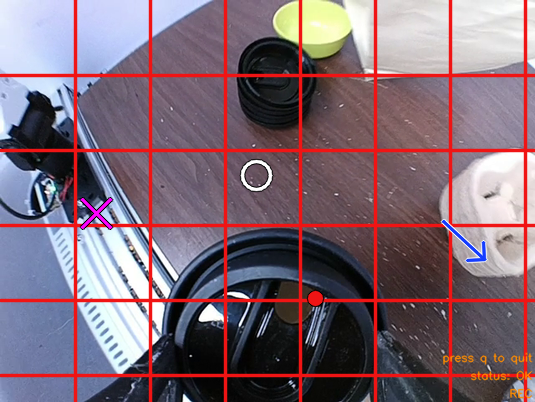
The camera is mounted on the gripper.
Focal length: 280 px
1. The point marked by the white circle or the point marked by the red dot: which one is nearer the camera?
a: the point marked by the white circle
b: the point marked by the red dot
b
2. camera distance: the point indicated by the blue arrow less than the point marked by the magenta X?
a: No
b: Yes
b
